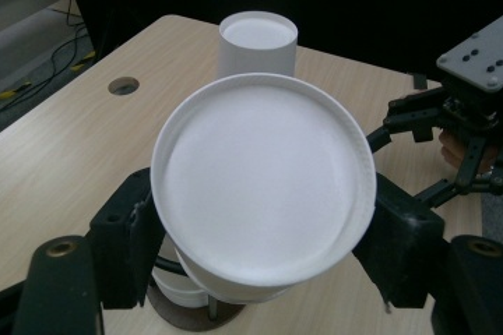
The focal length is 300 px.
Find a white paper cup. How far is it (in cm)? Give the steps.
Position in the image: (257, 32)
Edges: (220, 44), (295, 44)
Size in pixels = 295 - 220 = 75 px
Actual size ≈ 5.0 cm
Distance = focal length * actual size / size in pixels = 300 * 5.0 / 75 = 20.0 cm
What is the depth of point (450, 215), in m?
0.344
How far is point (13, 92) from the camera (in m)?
1.485
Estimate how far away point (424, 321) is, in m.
0.274
